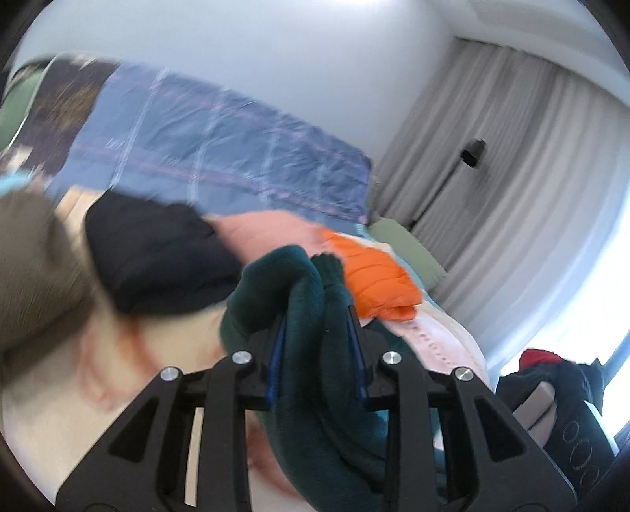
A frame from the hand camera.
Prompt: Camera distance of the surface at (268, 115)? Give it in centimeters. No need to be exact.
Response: The surface at (268, 115) sits about 99 centimeters away.

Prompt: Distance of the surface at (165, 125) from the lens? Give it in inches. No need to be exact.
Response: The depth is 28 inches.

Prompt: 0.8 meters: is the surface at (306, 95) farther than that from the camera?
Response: yes

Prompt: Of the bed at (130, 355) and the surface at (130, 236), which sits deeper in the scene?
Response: The surface at (130, 236) is further.

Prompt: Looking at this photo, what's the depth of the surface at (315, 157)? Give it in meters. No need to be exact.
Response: Close to 1.17 meters.

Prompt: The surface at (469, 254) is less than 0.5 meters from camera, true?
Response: no

